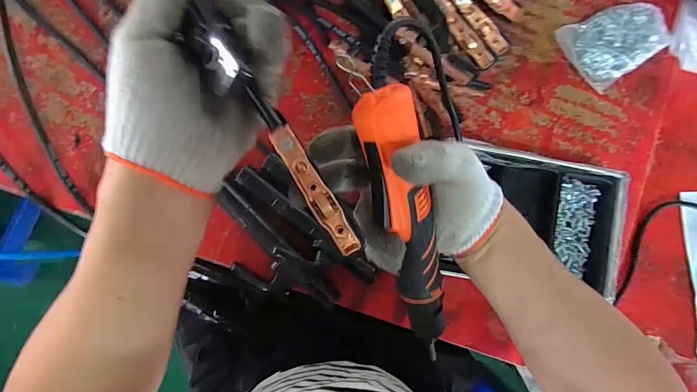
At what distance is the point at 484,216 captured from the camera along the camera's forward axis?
306 mm

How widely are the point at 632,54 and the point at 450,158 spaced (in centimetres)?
39.5

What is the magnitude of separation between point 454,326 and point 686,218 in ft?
1.143

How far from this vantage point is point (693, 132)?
0.527 metres

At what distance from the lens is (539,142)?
484 millimetres

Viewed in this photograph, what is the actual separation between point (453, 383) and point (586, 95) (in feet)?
1.394

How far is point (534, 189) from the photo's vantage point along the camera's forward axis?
46.6 cm

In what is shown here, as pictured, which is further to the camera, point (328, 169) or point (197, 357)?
point (197, 357)

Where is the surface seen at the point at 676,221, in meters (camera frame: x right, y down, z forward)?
(0.434, 0.034, 0.516)

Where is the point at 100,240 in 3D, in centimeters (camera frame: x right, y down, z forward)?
(-15.9, 2.8, 22.4)

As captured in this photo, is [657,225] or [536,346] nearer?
[536,346]

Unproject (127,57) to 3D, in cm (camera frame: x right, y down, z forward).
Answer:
(-12.3, -7.6, 19.5)

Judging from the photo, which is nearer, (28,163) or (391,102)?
(391,102)

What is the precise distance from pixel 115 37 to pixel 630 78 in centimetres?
58.9

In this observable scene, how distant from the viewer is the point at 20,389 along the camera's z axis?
0.793ft

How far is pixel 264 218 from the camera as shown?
16.05 inches

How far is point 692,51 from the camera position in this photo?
503 millimetres

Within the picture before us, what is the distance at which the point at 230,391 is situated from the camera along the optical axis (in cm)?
45.4

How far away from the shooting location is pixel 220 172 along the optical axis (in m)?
0.232

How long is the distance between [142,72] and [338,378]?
349mm

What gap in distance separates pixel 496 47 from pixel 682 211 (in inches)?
13.20

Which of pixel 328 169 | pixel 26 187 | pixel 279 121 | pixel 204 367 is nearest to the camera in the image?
pixel 279 121

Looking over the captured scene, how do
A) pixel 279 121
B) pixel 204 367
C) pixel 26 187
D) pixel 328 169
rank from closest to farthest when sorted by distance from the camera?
pixel 279 121 → pixel 328 169 → pixel 26 187 → pixel 204 367
